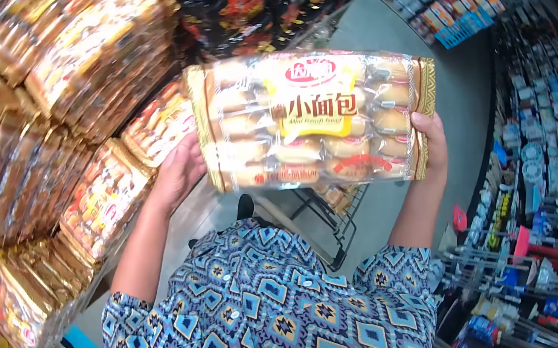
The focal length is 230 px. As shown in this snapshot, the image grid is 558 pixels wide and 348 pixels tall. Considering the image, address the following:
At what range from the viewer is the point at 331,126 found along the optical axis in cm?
28.4

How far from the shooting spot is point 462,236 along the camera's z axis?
2071 millimetres

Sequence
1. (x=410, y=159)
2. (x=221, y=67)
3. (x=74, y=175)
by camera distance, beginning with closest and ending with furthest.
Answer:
1. (x=221, y=67)
2. (x=410, y=159)
3. (x=74, y=175)

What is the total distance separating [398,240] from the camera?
38.8 cm

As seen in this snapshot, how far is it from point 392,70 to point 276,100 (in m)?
0.160

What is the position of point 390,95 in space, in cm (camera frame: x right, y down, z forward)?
(14.6, -10.4, 26.5)

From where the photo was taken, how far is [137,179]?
54.7cm

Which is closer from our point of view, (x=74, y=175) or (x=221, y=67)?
(x=221, y=67)

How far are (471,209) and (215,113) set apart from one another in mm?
3114

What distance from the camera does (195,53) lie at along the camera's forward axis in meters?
0.632

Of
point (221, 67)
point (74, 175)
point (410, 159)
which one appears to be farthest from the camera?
point (74, 175)

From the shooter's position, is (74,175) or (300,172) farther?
(74,175)

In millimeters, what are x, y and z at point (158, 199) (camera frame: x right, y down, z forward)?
(-184, 37, 319)

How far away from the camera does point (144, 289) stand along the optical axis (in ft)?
1.044

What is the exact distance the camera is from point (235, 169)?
0.321 metres

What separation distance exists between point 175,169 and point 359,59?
29.6 cm

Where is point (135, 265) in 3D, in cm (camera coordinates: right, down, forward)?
(-23.9, 15.2, 31.3)

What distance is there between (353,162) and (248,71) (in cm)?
18.2

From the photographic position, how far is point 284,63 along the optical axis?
0.267 metres

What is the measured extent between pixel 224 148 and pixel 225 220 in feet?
3.807

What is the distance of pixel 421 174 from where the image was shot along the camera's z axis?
1.010 feet

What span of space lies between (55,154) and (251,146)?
46.0cm

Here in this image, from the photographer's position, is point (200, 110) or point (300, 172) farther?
point (300, 172)
